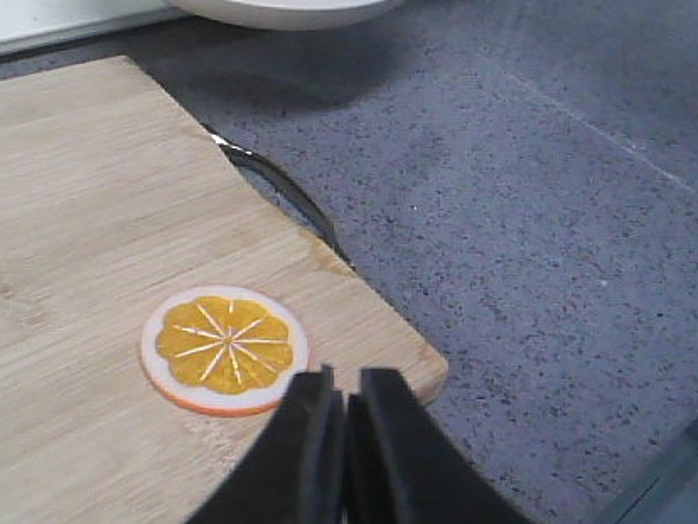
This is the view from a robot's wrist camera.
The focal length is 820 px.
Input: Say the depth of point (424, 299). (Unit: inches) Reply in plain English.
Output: 13.9 inches from the camera.
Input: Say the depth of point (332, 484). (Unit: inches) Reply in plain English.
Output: 4.1 inches from the camera.
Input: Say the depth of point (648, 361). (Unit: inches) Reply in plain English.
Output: 13.9 inches from the camera.
